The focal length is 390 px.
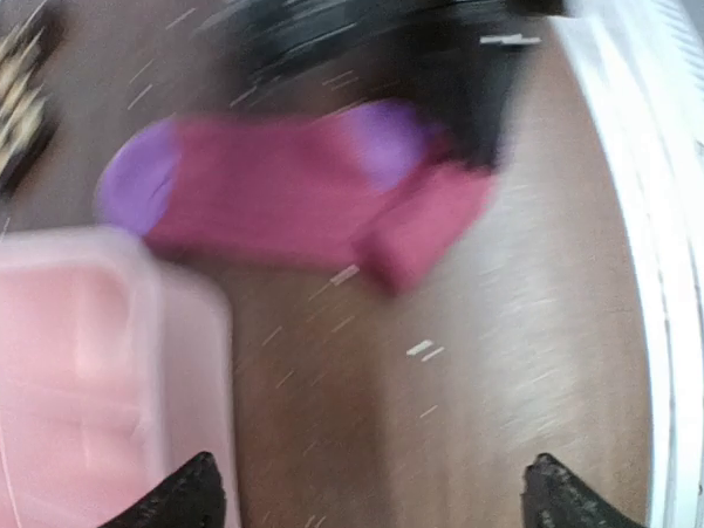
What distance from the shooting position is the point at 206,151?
205 mm

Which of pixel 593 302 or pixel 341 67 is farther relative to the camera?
pixel 341 67

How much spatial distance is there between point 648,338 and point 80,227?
347mm

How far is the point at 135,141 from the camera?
20.1 cm

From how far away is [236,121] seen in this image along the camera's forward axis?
0.210 metres

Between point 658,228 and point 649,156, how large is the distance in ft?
0.149

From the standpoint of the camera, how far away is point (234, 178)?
202 mm

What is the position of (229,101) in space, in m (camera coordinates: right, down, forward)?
(-0.073, -0.096, 0.213)

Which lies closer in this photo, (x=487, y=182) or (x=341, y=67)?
(x=487, y=182)

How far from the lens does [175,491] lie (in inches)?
2.79

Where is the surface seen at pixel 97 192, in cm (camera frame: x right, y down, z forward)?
(-16.3, -4.6, 21.5)

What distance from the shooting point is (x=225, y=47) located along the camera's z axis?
0.720 feet

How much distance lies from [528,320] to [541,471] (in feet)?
0.380

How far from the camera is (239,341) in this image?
193mm

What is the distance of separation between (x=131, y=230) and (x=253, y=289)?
0.263 ft

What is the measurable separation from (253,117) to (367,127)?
0.227 ft

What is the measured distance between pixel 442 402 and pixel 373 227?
0.091 meters

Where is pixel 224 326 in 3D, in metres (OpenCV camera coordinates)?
(-0.066, 0.032, 0.195)

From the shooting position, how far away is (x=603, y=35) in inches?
7.80

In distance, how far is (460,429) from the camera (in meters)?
0.178

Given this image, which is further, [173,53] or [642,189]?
[173,53]
